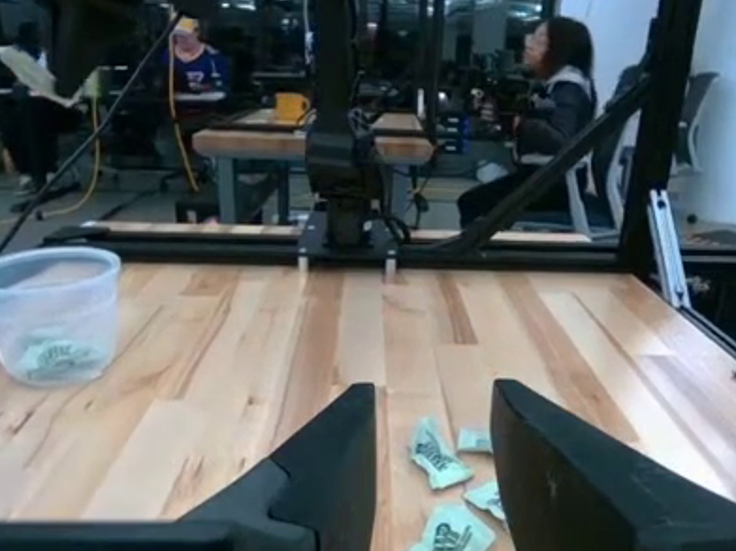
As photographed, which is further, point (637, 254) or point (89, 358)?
point (637, 254)

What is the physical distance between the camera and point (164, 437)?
0.413m

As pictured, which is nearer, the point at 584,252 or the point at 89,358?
the point at 89,358

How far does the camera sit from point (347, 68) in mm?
666

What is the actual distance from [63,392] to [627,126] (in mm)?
677

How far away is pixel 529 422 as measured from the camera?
85mm

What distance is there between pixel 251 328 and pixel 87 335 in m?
0.154

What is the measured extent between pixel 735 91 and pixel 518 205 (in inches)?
137.83

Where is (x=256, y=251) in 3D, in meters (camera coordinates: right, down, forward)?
(-0.139, -0.030, 0.772)

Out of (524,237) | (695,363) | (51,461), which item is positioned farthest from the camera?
(524,237)

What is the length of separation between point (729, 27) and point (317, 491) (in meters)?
4.246

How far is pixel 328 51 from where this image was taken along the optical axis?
0.664 m

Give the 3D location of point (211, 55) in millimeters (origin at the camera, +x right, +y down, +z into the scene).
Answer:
(-832, -1174, 3325)

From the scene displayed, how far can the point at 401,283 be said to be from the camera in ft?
2.356

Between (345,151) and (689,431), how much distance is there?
448 mm

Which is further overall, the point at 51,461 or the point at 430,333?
the point at 430,333

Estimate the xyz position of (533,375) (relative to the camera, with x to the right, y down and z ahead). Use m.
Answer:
(0.141, 0.085, 0.510)

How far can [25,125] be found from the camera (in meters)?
3.998

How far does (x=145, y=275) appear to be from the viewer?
0.720 m

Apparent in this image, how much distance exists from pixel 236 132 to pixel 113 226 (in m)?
1.203

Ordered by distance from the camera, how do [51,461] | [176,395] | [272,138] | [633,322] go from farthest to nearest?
1. [272,138]
2. [633,322]
3. [176,395]
4. [51,461]

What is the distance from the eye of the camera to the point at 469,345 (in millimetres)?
564

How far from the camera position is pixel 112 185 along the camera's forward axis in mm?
4337
